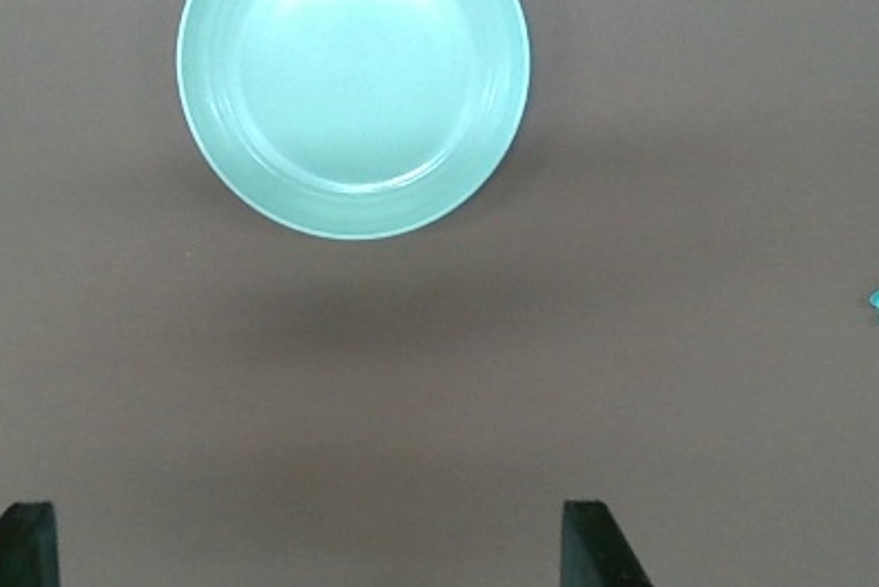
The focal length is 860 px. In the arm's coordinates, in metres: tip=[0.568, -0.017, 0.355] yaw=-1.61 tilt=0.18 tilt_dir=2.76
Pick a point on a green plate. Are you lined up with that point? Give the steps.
Green plate: pixel (355, 60)
Spot straight below the gripper: (384, 148)
Gap right in the image: about -0.017 m
Gap up in the image: about 0.051 m
Image right, in the arm's axes = (cos(yaw), sin(yaw)) = (cos(-1.61), sin(-1.61)) = (-0.039, -0.999)
Image up, in the arm's axes = (-sin(yaw), cos(yaw)) = (0.999, -0.039)
Move = gap right * image right + gap up * image up = -0.017 * (-0.039, -0.999) + 0.051 * (0.999, -0.039) = (0.052, 0.015) m
Target = tip + move = (0.568, -0.017) + (0.052, 0.015) = (0.620, -0.002) m
Length of the move = sqrt(0.052^2 + 0.015^2) = 0.054 m
Lined up (within 0.02 m)? 0.054 >= 0.02, so no
